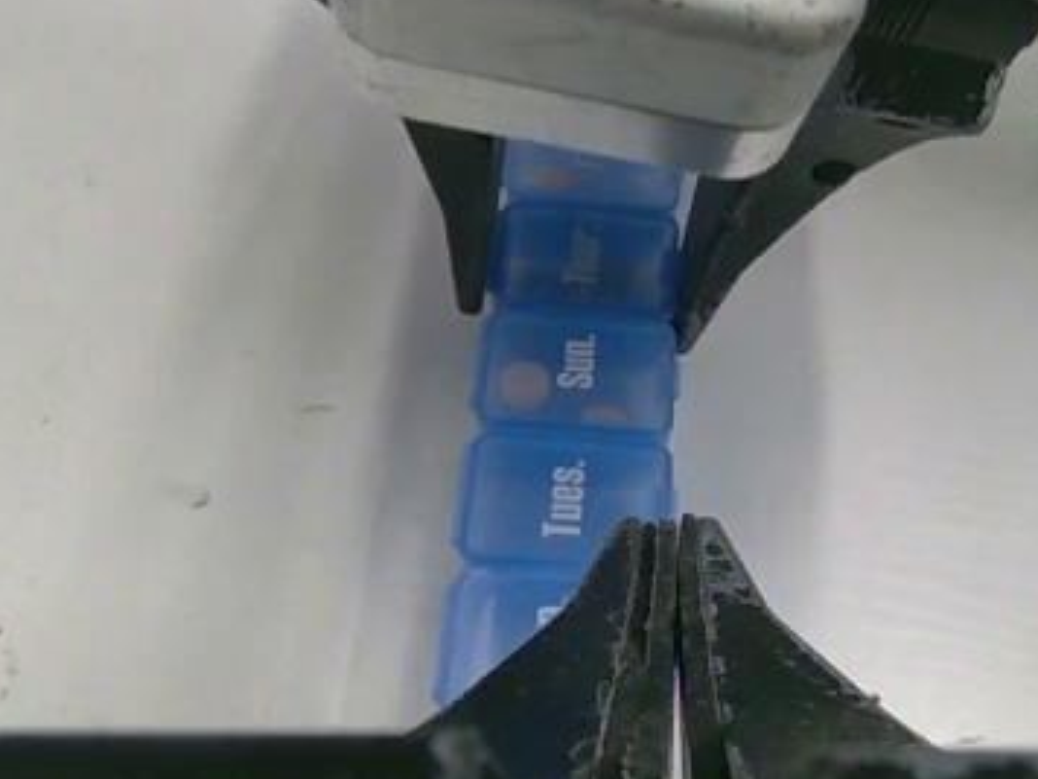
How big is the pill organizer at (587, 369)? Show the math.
Real span ≈ 3.9 cm
Edge pixels: (478, 359), (675, 381)
Apparent span = sqrt((675 - 478)^2 + (381 - 359)^2) = 198 px
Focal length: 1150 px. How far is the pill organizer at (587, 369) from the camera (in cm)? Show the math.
Distance from the camera = focal length * real span / apparent span = 1150 * 3.9 / 198 = 22.7 cm
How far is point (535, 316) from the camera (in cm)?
23.2
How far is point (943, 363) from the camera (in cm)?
26.5
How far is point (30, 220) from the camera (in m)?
0.257
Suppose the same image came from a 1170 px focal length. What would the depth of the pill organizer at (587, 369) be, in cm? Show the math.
Distance from the camera = focal length * real span / apparent span = 1170 * 3.9 / 198 = 23.0 cm
